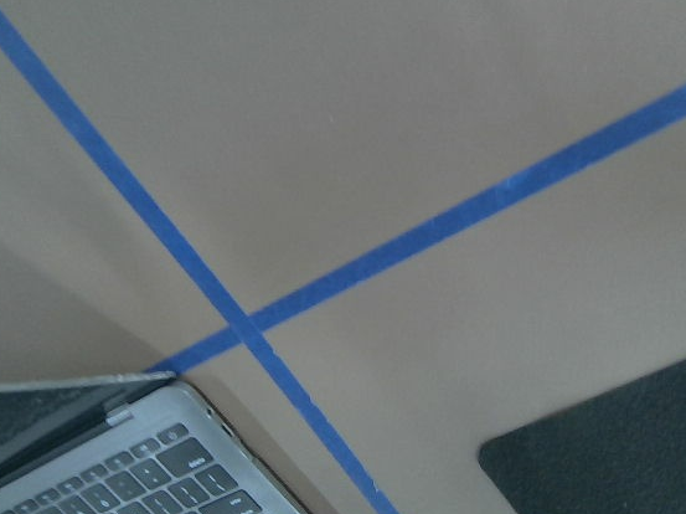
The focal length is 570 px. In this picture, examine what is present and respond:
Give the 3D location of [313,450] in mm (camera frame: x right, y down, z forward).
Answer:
(-14, 91, 269)

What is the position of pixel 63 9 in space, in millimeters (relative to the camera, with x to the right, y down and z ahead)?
(-94, -83, 197)

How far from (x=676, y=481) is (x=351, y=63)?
224mm

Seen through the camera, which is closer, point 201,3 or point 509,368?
point 201,3

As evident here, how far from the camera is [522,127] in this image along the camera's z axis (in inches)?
7.55

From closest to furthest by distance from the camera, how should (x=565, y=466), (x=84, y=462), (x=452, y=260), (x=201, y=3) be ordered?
(x=201, y=3), (x=452, y=260), (x=565, y=466), (x=84, y=462)

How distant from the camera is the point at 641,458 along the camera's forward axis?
0.243 meters

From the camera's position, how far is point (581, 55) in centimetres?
18.0

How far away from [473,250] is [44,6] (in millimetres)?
172

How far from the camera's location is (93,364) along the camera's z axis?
26.4 centimetres

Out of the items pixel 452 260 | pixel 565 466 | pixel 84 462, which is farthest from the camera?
pixel 84 462

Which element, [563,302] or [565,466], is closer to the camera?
[563,302]

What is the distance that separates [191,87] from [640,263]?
173 mm

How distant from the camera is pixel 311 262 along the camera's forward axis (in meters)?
0.225

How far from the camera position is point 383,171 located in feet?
0.673

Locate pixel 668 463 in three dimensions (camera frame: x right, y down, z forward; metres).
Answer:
(0.141, 0.090, 0.243)

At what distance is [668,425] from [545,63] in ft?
0.521

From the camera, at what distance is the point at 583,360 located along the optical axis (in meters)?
0.228

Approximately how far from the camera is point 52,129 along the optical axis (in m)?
0.217

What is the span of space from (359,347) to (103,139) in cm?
12.8

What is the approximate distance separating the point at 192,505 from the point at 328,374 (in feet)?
0.359

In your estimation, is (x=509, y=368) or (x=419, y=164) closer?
(x=419, y=164)

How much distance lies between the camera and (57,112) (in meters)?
0.213
